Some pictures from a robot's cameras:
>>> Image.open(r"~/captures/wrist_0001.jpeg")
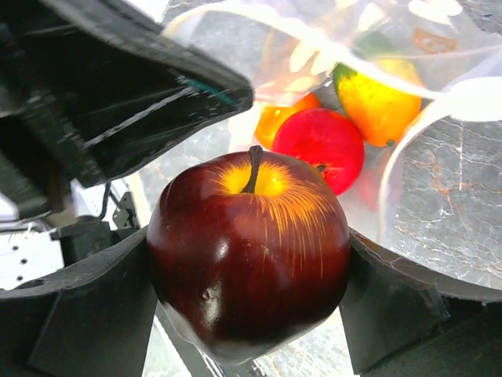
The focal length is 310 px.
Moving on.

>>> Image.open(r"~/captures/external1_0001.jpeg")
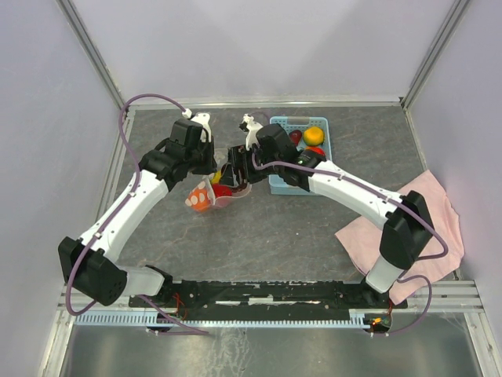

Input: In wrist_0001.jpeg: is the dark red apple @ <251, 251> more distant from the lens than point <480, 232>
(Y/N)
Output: N.
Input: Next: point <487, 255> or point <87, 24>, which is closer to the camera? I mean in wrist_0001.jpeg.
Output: Point <87, 24>.
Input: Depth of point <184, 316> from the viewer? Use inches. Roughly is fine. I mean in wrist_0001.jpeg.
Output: 4in.
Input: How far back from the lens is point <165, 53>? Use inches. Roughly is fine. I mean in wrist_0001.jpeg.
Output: 4in.
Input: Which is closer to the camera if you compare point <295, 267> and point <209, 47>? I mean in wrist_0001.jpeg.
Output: Point <295, 267>.
